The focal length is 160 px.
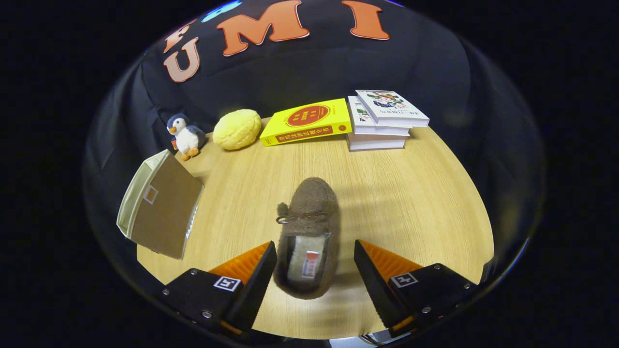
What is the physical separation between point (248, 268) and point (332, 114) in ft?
1.396

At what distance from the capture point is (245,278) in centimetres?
7.9

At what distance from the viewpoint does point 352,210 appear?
277 millimetres

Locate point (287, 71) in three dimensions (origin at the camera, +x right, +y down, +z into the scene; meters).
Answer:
(-0.101, -0.472, 0.457)

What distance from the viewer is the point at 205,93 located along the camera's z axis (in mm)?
523

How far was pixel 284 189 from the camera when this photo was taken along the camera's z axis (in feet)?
1.115

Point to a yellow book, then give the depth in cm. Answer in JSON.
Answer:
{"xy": [307, 121], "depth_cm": 41.1}

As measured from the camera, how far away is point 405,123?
31.5 cm

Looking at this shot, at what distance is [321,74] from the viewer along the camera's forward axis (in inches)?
18.22

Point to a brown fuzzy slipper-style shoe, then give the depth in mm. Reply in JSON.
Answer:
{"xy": [310, 232], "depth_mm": 193}

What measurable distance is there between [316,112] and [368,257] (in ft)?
1.463

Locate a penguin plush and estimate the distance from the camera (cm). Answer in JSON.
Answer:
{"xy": [185, 136], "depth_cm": 46.1}

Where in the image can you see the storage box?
(162, 210)

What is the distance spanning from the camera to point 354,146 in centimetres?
36.8

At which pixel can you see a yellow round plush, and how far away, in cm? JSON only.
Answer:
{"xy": [237, 128], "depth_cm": 41.2}

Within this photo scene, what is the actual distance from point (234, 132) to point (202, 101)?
0.479 meters

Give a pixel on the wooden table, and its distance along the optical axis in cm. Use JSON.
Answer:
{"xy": [411, 203], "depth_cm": 25.7}

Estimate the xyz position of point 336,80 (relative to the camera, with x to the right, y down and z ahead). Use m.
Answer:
(0.082, -0.427, 0.477)

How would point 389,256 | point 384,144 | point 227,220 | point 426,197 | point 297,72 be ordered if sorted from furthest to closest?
point 297,72 → point 384,144 → point 227,220 → point 426,197 → point 389,256

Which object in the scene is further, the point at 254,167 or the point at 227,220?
the point at 254,167

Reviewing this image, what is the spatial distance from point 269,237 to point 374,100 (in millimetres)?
473

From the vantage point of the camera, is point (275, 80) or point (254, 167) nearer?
point (254, 167)

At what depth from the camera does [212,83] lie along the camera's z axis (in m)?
0.480
